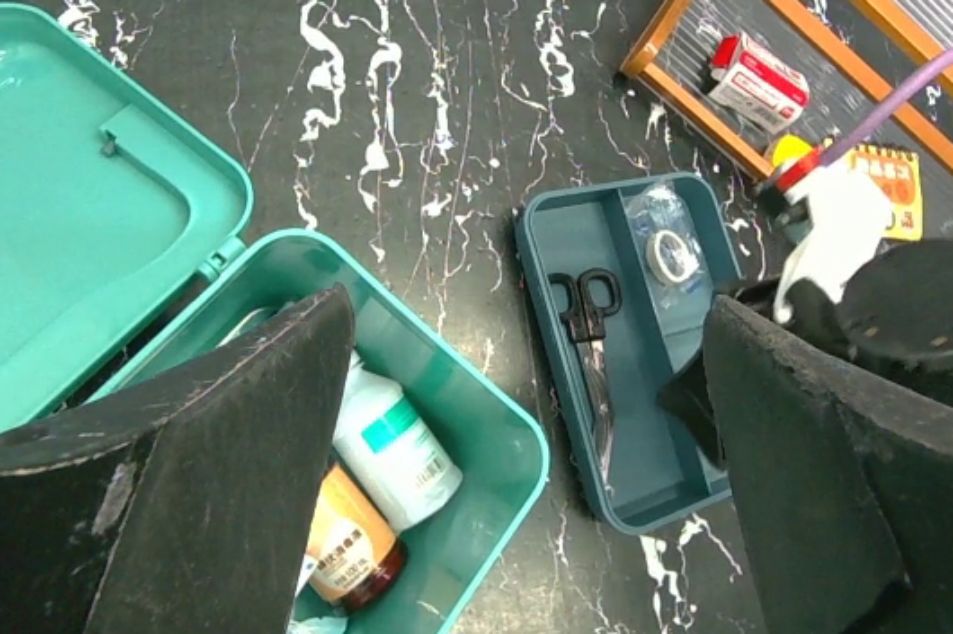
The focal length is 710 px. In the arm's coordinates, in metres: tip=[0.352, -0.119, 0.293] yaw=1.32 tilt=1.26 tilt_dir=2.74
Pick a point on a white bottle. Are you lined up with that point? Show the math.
White bottle: pixel (401, 440)
Spot straight below the gripper: (314, 414)
Offset right in the image: about 0.037 m
Offset up in the image: about -0.015 m
Image right, in the arm's axes = (cos(yaw), sin(yaw)) = (cos(1.32), sin(1.32)) = (0.248, 0.969)
Image up, in the arm's axes = (-sin(yaw), cos(yaw)) = (-0.969, 0.248)
Move = offset right * image right + offset up * image up = 0.037 * (0.248, 0.969) + (-0.015) * (-0.969, 0.248) = (0.024, 0.032) m
New position = tip + move = (0.352, -0.119) + (0.024, 0.032) = (0.376, -0.087) m
Length of the move = sqrt(0.024^2 + 0.032^2) = 0.040 m
Lined up (within 0.02 m)? 0.040 >= 0.02, so no
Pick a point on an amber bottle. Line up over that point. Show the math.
Amber bottle: pixel (349, 539)
Spot straight below the gripper: (314, 414)
Offset right in the image: about 0.015 m
Offset up in the image: about -0.061 m
Image right, in the arm's axes = (cos(yaw), sin(yaw)) = (cos(1.32), sin(1.32)) = (0.248, 0.969)
Image up, in the arm's axes = (-sin(yaw), cos(yaw)) = (-0.969, 0.248)
Move = offset right * image right + offset up * image up = 0.015 * (0.248, 0.969) + (-0.061) * (-0.969, 0.248) = (0.063, -0.001) m
New position = tip + move = (0.352, -0.119) + (0.063, -0.001) = (0.415, -0.120) m
Length of the move = sqrt(0.063^2 + (-0.001)^2) = 0.063 m
Lined up before moving (within 0.02 m)? 0.063 >= 0.02, so no
